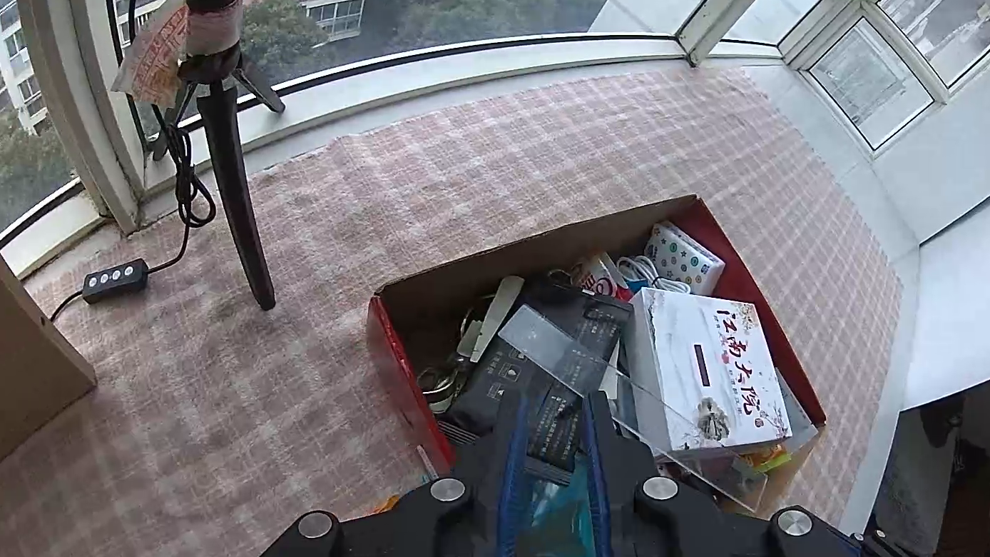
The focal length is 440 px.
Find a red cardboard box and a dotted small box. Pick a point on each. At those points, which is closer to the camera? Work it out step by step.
Red cardboard box: at (536, 241), depth: about 29.0 cm
Dotted small box: at (686, 255), depth: about 37.9 cm
Compare the depths: 29.0 < 37.9
Closer: red cardboard box
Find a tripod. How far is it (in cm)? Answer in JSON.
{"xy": [230, 148], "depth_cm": 18.9}
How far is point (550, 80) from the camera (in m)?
0.523
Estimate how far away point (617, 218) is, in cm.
33.6
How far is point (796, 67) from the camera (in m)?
1.159
